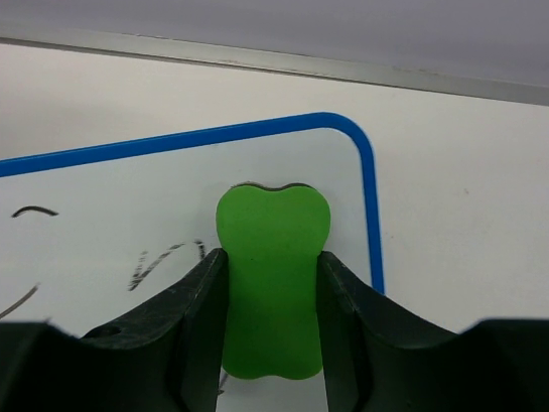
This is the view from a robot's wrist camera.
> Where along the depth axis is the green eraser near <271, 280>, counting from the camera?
About 13.7 centimeters from the camera.
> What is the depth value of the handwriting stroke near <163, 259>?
The camera is 14.5 centimeters from the handwriting stroke near <163, 259>.
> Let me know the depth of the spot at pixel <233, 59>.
Its depth is about 35.8 centimeters.
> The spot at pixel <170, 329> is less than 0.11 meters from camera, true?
yes
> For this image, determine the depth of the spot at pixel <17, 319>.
Roughly 15.3 centimeters.
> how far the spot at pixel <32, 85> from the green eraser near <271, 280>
29.5 centimeters or so.
